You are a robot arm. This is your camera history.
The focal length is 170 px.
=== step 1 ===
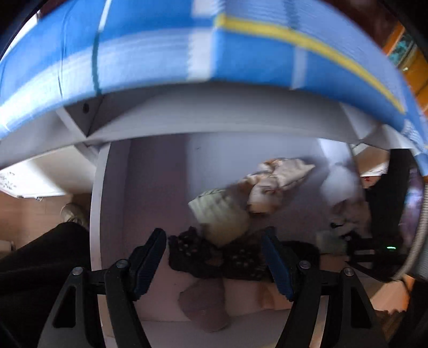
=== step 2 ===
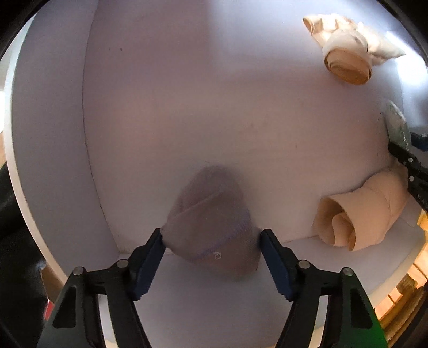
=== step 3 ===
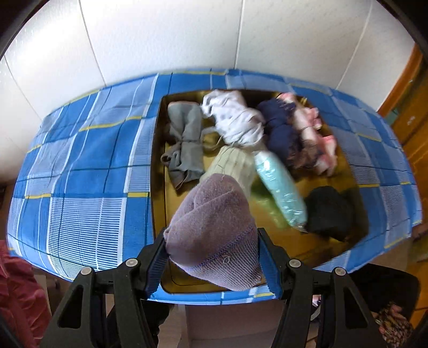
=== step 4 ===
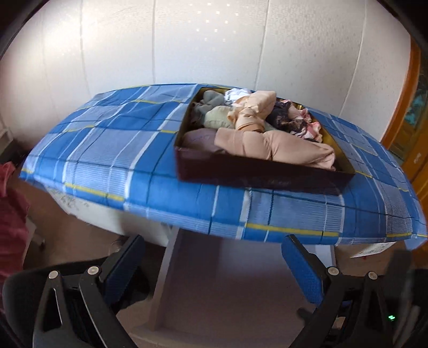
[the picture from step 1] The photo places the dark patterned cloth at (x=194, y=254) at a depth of 20.4 centimetres.
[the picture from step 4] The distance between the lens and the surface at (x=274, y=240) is 21.9 centimetres.
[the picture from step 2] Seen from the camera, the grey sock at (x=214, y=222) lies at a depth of 9.9 centimetres.
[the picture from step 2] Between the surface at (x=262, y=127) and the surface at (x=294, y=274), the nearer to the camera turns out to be the surface at (x=294, y=274).
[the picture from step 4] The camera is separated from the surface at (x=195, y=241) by 43.8 centimetres.
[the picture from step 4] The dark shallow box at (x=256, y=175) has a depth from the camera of 20.3 centimetres.
